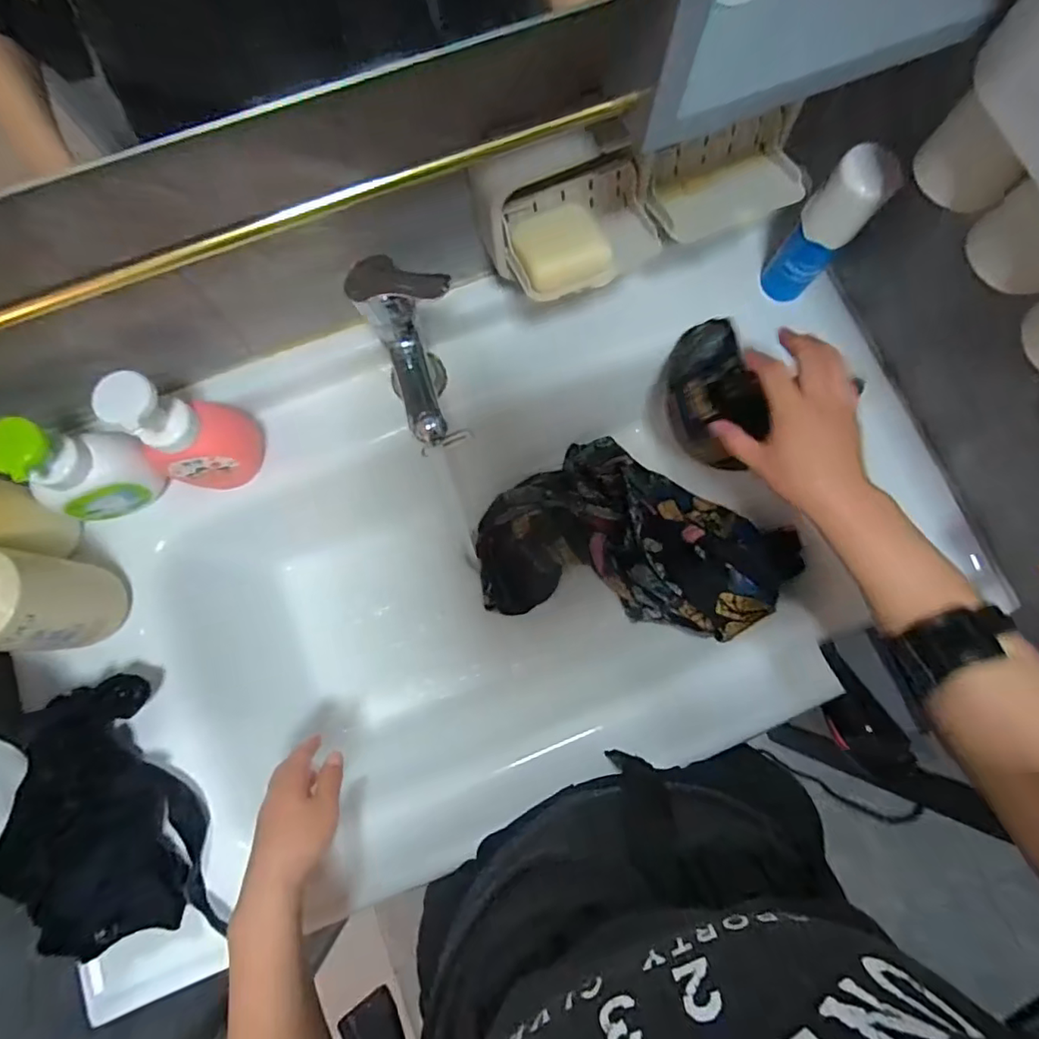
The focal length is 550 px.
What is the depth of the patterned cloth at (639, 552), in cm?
61.8
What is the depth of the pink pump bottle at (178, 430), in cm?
47.9
